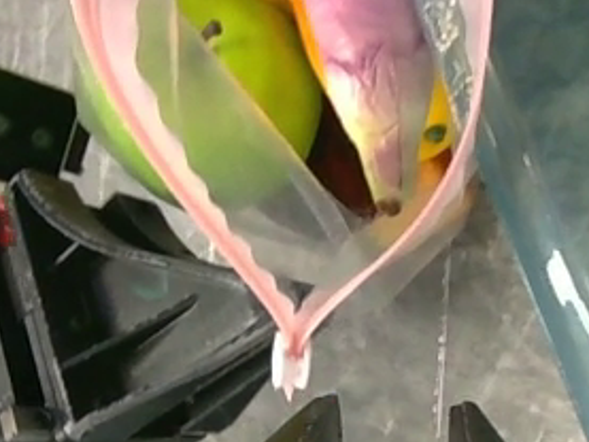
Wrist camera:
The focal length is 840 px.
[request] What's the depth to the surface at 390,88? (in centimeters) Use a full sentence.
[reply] The z-distance from the camera to the surface at 390,88 is 22.3 cm.
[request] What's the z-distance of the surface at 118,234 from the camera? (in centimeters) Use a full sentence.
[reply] The camera's distance to the surface at 118,234 comes out to 31.3 cm.
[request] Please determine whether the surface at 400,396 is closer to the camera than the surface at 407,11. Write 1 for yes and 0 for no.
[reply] 0
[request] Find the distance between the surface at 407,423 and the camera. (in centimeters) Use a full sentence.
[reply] The estimated depth of the surface at 407,423 from the camera is 37.9 cm.
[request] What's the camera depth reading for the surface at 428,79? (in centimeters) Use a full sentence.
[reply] The estimated depth of the surface at 428,79 from the camera is 22.6 cm.
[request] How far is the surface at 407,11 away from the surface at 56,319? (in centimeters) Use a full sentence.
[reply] The vector from the surface at 407,11 to the surface at 56,319 has a length of 14.6 cm.
